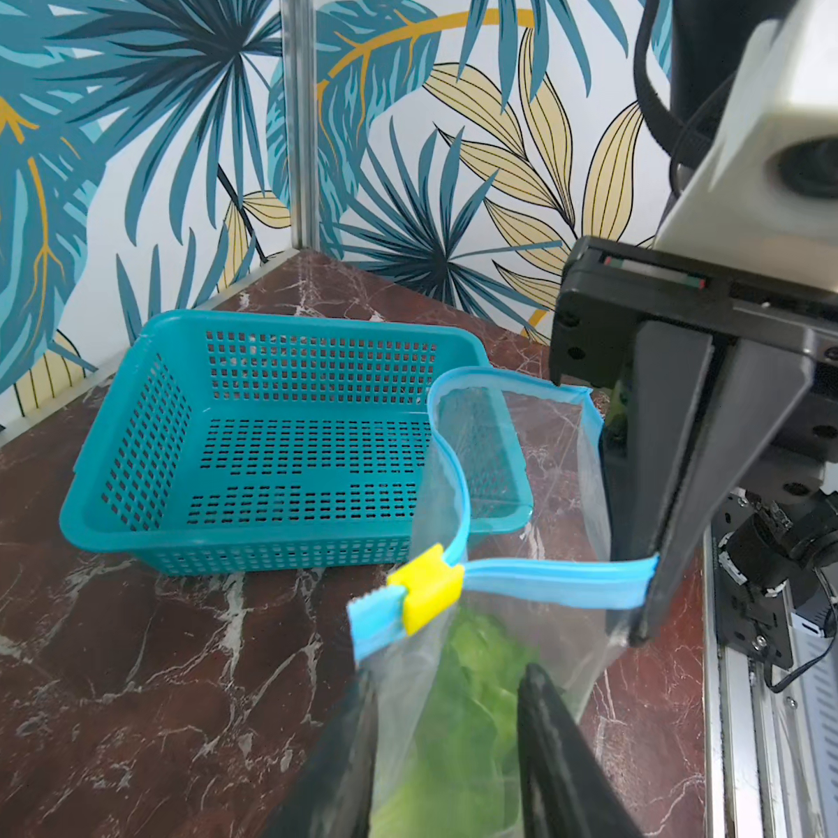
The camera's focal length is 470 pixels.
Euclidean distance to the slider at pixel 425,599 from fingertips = 1.6 cm
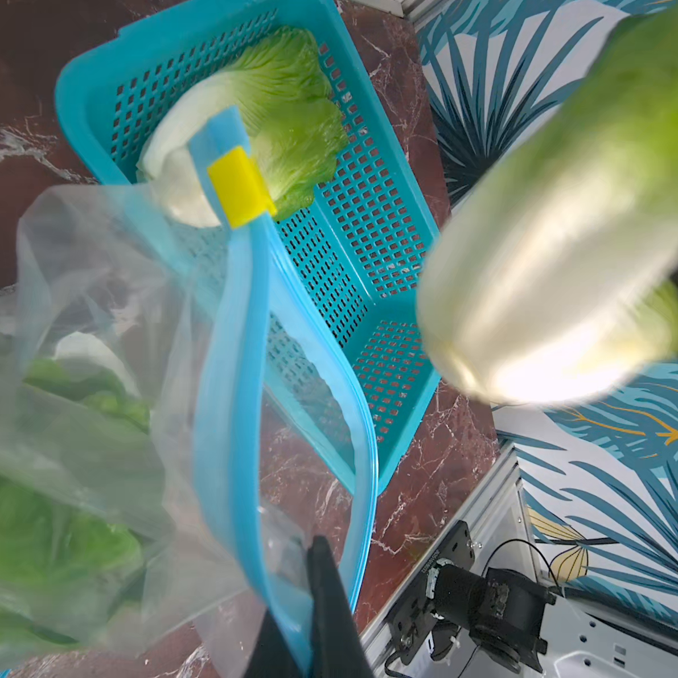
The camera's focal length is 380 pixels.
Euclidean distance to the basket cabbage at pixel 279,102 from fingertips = 31.0 cm
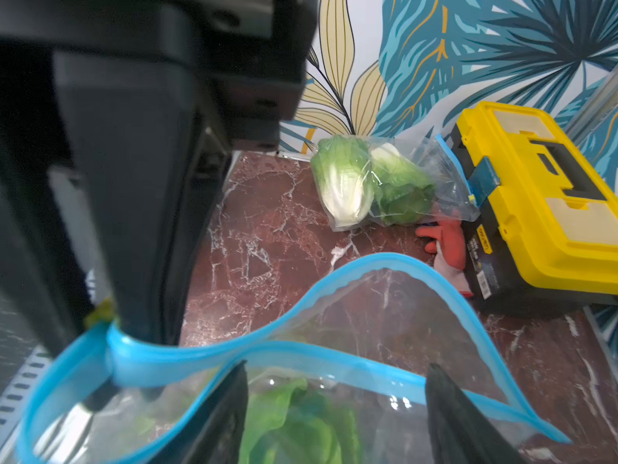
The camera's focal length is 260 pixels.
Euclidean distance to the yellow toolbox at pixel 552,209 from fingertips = 39.0 cm
